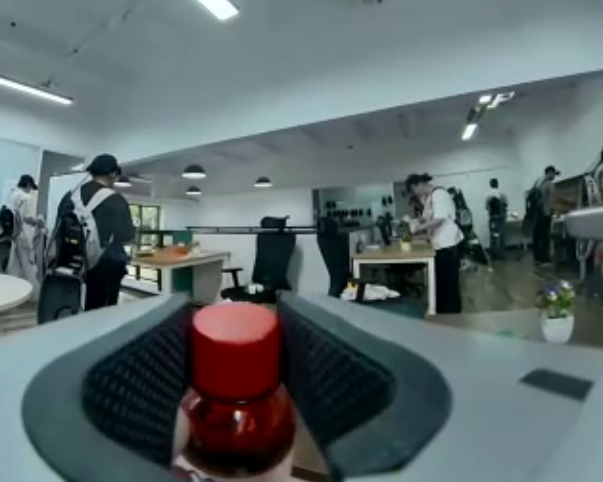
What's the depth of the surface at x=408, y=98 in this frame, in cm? 259.8 cm
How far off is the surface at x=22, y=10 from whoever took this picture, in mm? 1694 mm
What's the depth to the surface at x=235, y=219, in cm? 631.4 cm
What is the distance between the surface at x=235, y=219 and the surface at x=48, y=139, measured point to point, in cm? 411.1 cm
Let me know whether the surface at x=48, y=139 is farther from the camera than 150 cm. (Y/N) Y
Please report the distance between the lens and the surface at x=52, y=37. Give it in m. 2.319 m
